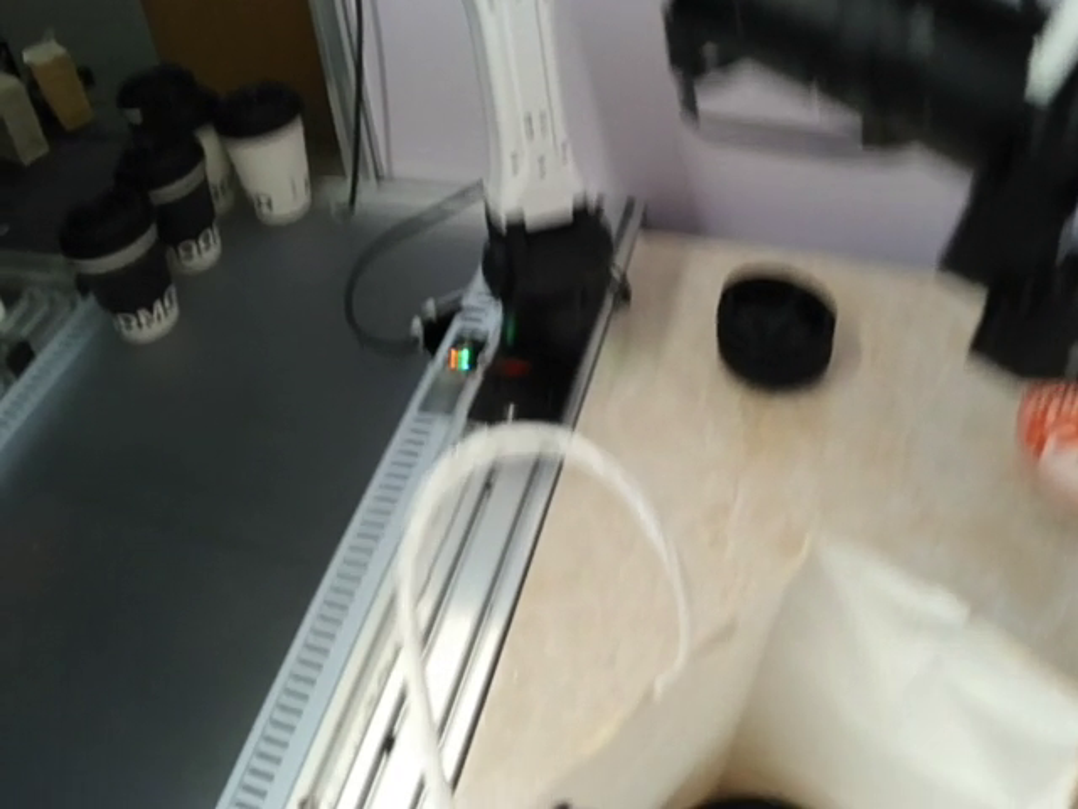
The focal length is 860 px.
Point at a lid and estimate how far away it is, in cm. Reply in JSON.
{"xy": [263, 108], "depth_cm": 77.2}
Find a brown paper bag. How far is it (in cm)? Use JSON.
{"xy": [51, 63], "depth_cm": 267.7}
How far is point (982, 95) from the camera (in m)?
0.199
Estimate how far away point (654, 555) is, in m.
0.565
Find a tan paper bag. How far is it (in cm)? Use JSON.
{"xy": [851, 690], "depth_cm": 28.5}
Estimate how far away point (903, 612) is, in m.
0.249
